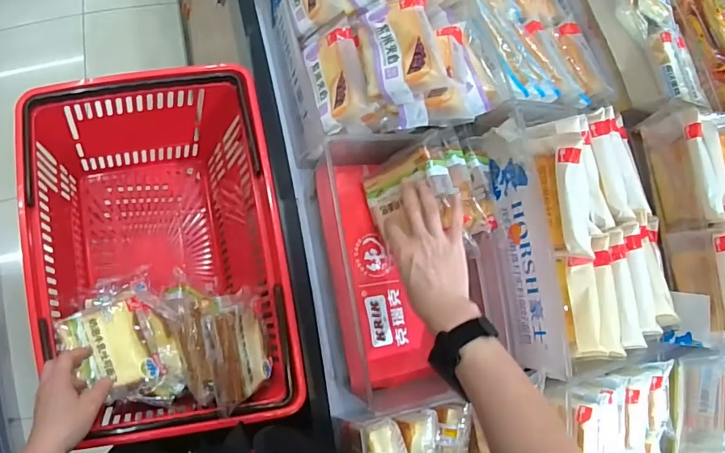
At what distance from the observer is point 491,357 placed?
43.0cm

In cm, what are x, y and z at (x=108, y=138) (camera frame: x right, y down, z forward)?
(-39.4, -15.4, 71.5)

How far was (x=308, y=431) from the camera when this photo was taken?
0.58 meters

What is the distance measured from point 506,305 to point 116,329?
0.48m

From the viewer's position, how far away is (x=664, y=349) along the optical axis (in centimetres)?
57.6

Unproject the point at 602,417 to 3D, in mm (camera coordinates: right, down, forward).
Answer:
(286, 196, 493)

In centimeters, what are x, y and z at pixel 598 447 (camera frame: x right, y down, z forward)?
(28.4, 22.8, 48.4)

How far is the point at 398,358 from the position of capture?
60.6cm

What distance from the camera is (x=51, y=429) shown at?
362 millimetres

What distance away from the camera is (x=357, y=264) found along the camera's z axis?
0.60m

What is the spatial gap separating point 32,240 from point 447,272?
489 millimetres

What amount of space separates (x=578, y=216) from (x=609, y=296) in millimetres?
102

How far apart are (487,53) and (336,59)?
184mm

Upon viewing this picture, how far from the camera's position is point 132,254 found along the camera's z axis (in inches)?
31.37

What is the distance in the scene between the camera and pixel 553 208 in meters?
0.52

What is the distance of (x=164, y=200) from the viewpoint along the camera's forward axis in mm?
826
